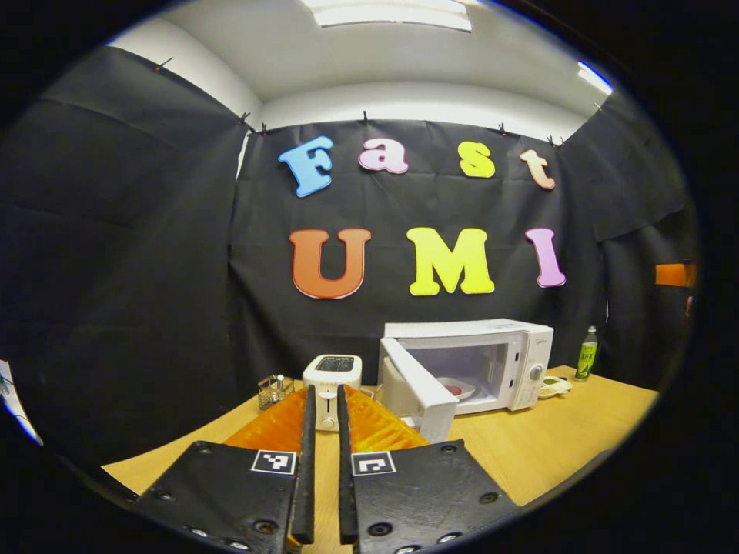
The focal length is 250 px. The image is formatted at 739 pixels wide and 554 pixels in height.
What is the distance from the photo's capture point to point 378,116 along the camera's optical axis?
103.2cm

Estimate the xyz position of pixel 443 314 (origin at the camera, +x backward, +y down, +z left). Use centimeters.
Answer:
(-87.3, 15.4, -27.4)

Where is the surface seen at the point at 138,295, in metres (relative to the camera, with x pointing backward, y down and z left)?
(-0.476, 0.061, 0.658)

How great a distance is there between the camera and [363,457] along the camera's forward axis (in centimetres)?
6.5

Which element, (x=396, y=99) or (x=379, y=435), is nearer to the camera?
(x=379, y=435)

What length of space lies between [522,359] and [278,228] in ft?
3.11

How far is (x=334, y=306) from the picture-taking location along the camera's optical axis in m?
0.87

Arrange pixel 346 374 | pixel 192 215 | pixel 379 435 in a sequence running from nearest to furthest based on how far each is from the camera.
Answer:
pixel 379 435
pixel 346 374
pixel 192 215

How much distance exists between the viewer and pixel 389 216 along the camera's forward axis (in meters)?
0.94

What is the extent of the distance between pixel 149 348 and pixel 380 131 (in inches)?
54.63

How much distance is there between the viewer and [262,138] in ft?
3.21

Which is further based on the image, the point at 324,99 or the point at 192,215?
the point at 324,99

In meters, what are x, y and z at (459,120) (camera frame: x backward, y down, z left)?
(-1.068, -1.001, -0.550)

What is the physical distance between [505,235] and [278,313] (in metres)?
0.98

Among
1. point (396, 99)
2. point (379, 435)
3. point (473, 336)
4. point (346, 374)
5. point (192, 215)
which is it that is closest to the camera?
point (379, 435)

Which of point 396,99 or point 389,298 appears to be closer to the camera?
point 389,298

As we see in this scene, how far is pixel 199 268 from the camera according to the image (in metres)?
0.71

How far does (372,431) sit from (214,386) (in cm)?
91.9

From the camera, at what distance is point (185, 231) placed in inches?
25.61

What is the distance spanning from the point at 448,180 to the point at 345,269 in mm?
632

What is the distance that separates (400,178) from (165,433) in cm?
144.1

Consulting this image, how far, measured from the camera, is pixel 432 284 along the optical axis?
89.5 cm

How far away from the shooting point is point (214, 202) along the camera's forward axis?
2.541ft
